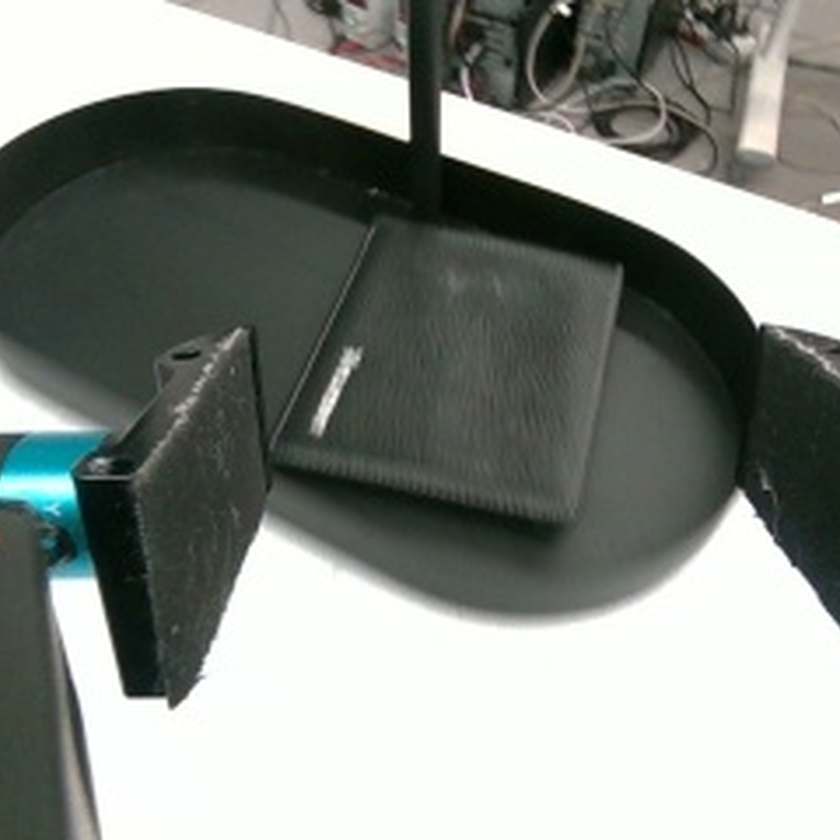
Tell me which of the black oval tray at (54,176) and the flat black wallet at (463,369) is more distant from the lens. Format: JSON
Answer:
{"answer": "black oval tray"}
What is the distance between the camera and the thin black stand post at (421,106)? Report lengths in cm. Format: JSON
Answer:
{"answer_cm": 26.4}
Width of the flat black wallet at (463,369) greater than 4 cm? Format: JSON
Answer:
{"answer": true}
